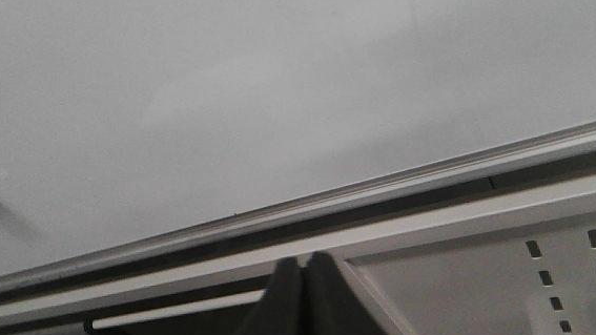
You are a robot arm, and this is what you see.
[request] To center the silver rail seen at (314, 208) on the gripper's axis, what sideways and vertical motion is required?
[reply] Right: 7 mm and down: 87 mm.
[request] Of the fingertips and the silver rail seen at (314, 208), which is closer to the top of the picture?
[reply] The silver rail seen at (314, 208).
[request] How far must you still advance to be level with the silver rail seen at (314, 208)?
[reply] About 216 mm.
